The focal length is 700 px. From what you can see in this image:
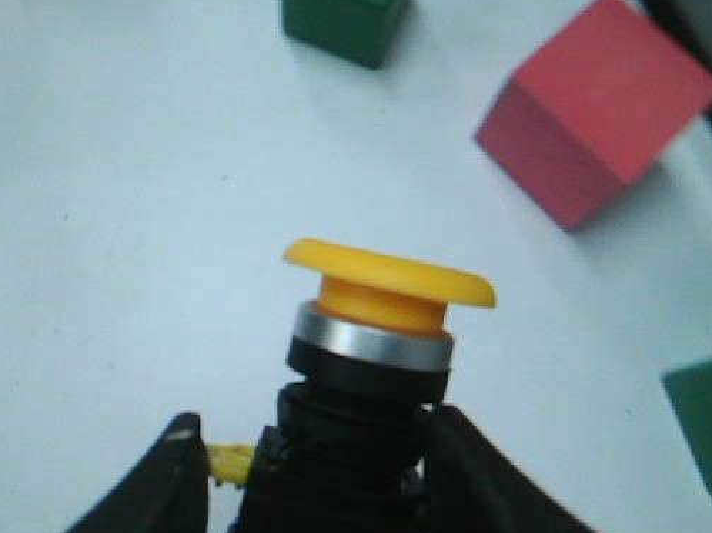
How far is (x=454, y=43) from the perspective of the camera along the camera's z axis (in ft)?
1.098

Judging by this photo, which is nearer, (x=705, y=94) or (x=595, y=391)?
(x=705, y=94)

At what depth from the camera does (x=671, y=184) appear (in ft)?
1.089

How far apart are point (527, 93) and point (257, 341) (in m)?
0.144

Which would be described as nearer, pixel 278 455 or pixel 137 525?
pixel 137 525

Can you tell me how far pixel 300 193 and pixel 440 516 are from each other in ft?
0.715

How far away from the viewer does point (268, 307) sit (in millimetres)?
292

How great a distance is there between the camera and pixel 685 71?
277mm

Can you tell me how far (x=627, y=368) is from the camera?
308 millimetres

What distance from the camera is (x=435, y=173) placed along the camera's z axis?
0.318m

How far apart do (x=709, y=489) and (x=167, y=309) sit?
0.234m

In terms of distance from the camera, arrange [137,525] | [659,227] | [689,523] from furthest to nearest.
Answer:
[659,227] > [689,523] > [137,525]

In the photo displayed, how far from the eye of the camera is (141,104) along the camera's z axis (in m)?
0.307

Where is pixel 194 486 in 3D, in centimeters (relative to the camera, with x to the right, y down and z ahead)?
(-2.2, 3.1, 9.6)

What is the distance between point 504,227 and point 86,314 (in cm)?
18.3

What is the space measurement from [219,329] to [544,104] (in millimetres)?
155

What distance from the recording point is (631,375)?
12.13 inches

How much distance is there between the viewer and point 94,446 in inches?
10.58

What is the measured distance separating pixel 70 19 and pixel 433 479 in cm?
28.8

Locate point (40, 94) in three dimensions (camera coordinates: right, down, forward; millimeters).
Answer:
(-138, -75, 302)

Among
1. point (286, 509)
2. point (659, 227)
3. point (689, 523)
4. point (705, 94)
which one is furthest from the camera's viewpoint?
point (659, 227)

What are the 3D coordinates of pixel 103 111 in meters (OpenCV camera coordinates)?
(-0.111, -0.068, 0.304)
